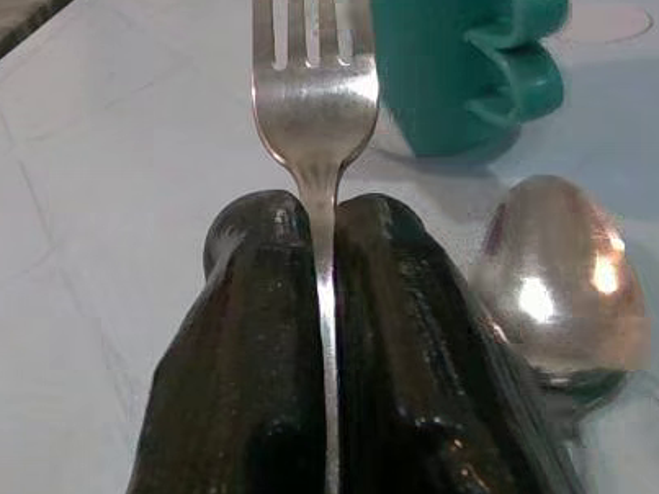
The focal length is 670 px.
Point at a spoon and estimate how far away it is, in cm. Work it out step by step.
Pixel: (555, 278)
Edges: (498, 204), (629, 373)
Size in pixels = √((629 - 498)² + (373 - 204)²) = 214 px
Physical size ≈ 5.5 cm
Depth = focal length × physical size / size in pixels = 670 × 5.5 / 214 = 17.2 cm
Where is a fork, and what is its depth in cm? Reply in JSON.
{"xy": [318, 112], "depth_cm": 11.7}
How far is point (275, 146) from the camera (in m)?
0.115
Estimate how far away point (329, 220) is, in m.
0.103
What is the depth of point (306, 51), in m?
0.124
